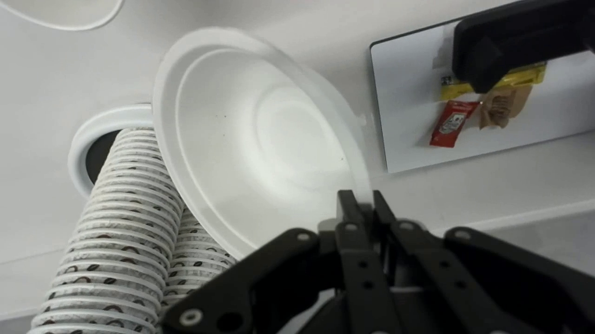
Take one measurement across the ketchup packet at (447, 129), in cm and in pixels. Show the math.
True size ≈ 6.4 cm
Opposite edges: (437, 146), (464, 102)
Size in pixels = √((464 - 437)² + (146 - 102)²) = 52 px
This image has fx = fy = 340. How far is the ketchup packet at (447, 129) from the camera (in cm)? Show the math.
Distance from the camera = focal length × true size / size in pixels = 340 × 6.4 / 52 = 41.8 cm
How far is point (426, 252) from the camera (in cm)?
10.4
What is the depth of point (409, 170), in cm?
48.7
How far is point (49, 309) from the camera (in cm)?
25.2
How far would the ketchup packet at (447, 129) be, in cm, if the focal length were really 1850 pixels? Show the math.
Distance from the camera = focal length × true size / size in pixels = 1850 × 6.4 / 52 = 227.7 cm
